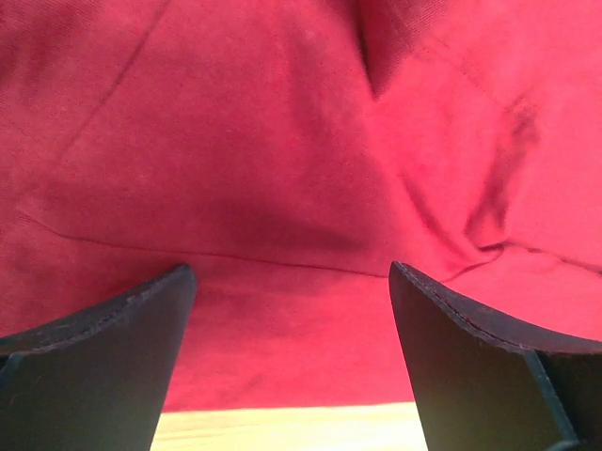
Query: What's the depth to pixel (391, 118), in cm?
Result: 15.7 cm
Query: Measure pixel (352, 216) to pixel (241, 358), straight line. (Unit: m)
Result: 0.087 m
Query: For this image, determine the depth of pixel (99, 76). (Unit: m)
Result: 0.116 m
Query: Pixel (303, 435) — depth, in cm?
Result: 22.0 cm
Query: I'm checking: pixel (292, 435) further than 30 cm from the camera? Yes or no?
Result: No
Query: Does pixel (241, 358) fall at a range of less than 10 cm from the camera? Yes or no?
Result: No
